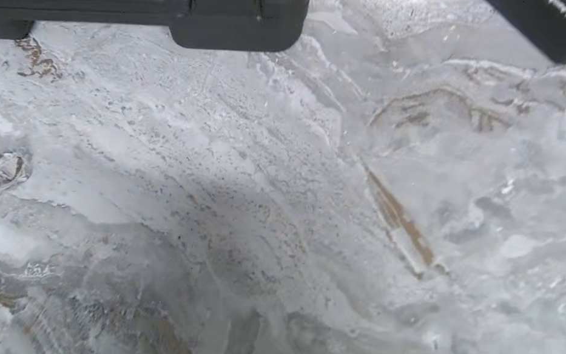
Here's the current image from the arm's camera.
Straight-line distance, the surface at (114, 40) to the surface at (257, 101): 0.095 meters.
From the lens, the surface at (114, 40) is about 0.228 meters away.
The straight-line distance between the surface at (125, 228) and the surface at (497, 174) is 0.175 meters.
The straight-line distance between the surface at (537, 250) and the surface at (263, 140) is 0.127 meters.
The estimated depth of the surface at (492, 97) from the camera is 0.225 meters.
